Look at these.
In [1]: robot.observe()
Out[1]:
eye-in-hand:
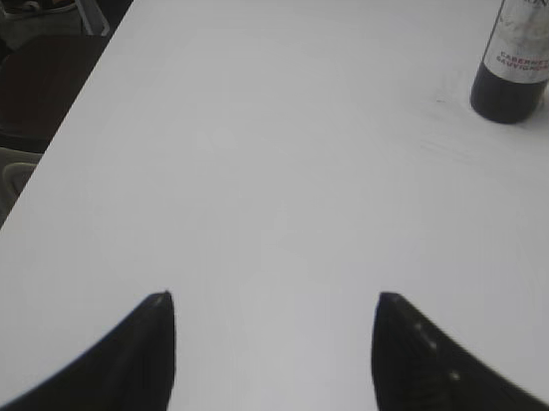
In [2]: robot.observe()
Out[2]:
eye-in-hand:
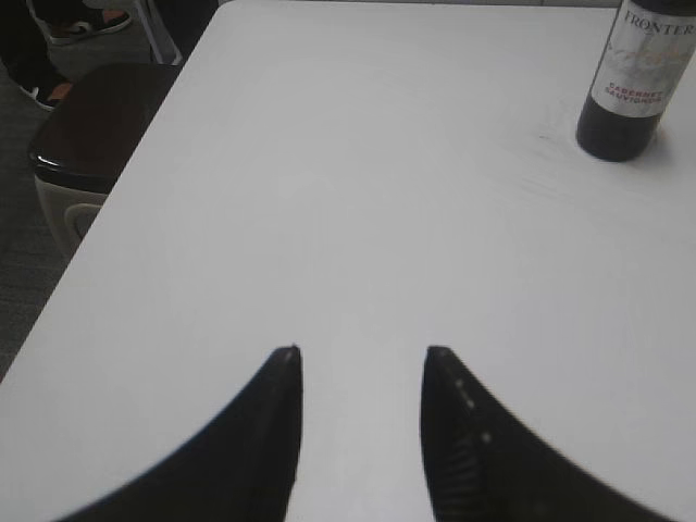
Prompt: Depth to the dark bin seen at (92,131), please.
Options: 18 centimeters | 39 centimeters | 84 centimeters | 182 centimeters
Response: 84 centimeters

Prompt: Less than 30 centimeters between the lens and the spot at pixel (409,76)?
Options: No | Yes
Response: No

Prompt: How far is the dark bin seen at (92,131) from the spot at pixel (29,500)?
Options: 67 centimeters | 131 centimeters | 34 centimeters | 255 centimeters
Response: 67 centimeters

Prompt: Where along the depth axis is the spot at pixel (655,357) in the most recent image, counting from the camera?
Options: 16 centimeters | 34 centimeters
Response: 34 centimeters

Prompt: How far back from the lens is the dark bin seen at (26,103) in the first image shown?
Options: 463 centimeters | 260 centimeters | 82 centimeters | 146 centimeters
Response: 82 centimeters

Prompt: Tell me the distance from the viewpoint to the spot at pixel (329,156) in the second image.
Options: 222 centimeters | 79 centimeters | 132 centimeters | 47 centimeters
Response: 47 centimeters

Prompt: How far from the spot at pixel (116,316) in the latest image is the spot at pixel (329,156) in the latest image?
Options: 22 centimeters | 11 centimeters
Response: 22 centimeters

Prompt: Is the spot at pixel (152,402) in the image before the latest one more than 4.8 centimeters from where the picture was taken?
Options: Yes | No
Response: Yes

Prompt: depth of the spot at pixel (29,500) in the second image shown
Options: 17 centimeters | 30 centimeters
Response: 30 centimeters

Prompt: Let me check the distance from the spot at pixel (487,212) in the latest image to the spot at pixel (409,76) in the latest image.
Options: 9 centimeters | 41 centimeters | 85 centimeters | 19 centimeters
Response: 19 centimeters

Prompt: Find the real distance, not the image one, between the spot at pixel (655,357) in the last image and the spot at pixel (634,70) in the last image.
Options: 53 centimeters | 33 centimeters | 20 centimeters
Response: 20 centimeters

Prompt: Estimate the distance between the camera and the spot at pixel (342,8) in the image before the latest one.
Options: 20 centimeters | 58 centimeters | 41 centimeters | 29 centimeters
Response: 58 centimeters

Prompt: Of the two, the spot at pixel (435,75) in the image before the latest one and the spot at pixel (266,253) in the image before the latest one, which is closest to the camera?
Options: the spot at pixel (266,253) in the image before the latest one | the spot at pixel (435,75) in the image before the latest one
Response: the spot at pixel (266,253) in the image before the latest one

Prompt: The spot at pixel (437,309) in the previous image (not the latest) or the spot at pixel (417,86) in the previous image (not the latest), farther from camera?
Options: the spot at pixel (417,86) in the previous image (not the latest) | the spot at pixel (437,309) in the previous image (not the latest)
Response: the spot at pixel (417,86) in the previous image (not the latest)

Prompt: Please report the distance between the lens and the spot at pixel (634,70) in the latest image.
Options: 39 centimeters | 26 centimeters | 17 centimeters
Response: 39 centimeters

